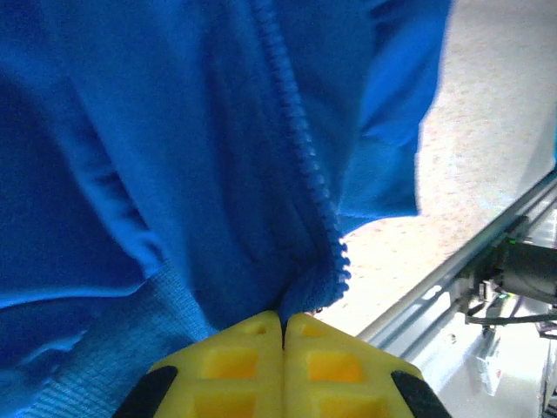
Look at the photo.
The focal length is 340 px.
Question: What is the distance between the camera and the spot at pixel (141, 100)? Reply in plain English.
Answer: The distance from the camera to the spot at pixel (141, 100) is 9.4 centimeters.

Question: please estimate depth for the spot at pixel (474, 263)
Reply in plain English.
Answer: Along the camera's viewing axis, the spot at pixel (474, 263) is 36.7 centimeters out.

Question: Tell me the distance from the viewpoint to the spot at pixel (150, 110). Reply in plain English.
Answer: The spot at pixel (150, 110) is at a depth of 9.5 centimeters.

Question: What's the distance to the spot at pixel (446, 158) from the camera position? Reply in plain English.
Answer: Along the camera's viewing axis, the spot at pixel (446, 158) is 30.1 centimeters out.

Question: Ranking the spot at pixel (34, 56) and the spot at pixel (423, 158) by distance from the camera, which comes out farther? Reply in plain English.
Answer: As for the spot at pixel (34, 56) and the spot at pixel (423, 158), the farther away is the spot at pixel (423, 158).

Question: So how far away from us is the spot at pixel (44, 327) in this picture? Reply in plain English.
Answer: The spot at pixel (44, 327) appears at a camera distance of 9.8 centimeters.

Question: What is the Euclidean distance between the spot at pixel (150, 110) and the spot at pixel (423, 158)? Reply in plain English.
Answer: The distance of the spot at pixel (150, 110) from the spot at pixel (423, 158) is about 23.6 centimeters.

